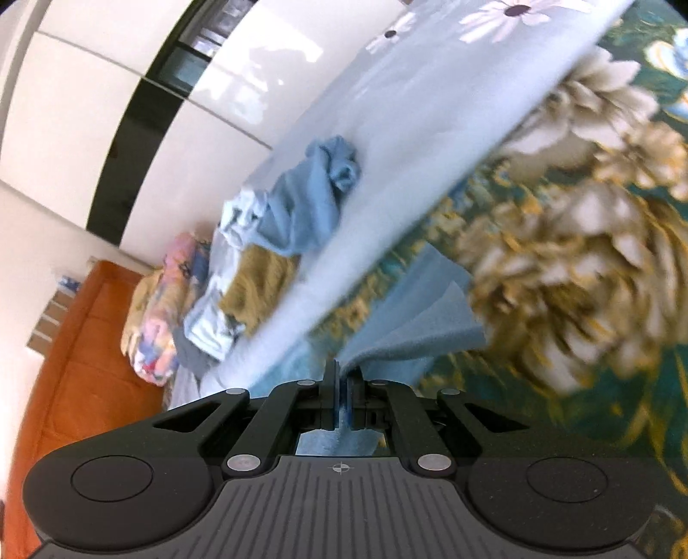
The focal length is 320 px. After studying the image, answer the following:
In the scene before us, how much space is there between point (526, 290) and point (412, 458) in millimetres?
213

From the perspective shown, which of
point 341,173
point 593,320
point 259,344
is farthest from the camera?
point 259,344

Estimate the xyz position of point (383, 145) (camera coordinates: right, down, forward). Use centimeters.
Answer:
(6.0, -20.7, 41.3)

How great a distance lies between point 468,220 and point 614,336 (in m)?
0.19

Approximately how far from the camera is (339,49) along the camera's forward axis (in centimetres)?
119.8

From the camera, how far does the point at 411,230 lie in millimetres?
372

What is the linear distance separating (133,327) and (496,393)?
128.5cm

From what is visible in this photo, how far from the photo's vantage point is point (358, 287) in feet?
1.36

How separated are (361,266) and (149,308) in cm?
107.7

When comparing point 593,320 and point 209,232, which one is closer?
point 593,320

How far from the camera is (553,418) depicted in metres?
0.17

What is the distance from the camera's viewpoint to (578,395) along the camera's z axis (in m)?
0.16

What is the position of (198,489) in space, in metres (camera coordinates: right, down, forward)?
(-0.025, 0.035, 0.046)

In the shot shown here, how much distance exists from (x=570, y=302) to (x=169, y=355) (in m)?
1.29

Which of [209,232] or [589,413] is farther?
[209,232]

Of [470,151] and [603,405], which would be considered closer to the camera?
[603,405]

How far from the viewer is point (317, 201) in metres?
0.44

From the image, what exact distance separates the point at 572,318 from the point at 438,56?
1.493 feet

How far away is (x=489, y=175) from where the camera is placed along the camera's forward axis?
299mm

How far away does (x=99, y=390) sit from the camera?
3.423ft

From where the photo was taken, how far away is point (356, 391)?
0.10m

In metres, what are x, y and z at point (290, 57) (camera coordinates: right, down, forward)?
(-0.231, -1.109, 1.202)

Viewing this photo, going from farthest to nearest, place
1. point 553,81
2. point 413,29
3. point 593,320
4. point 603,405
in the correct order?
point 413,29 > point 553,81 > point 593,320 > point 603,405
